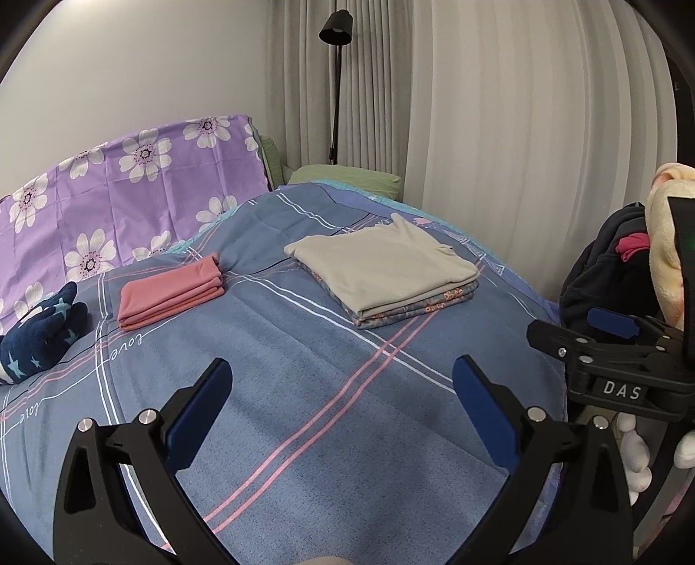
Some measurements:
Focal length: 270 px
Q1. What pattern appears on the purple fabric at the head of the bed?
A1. The purple fabric bears a pattern of large white flowers.

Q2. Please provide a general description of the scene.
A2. The photograph shows a bed on which several folded pieces of fabric have been placed, with pale curtains and a lamp behind it. Black gripper parts with blue pads are visible in the foreground, and soft items are gathered at the right edge.

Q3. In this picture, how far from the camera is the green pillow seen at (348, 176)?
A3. Approximately 35 in.

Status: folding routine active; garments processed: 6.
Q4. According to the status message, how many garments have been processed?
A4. The status message reports that 6 garments have been processed.

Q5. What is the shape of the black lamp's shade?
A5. The shade is roughly conical, narrowing toward the top.

